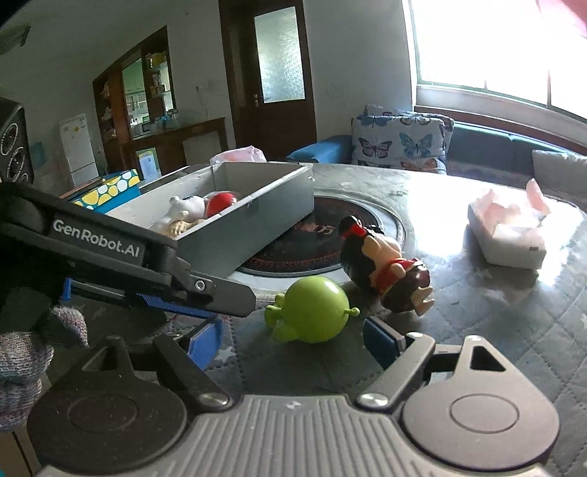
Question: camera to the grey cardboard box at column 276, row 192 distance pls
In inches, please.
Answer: 12.6 inches

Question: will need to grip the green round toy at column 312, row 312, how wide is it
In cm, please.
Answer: 6.1 centimeters

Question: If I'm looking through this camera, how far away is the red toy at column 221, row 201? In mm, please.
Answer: 350 millimeters

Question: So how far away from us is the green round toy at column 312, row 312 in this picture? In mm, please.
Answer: 184 millimeters

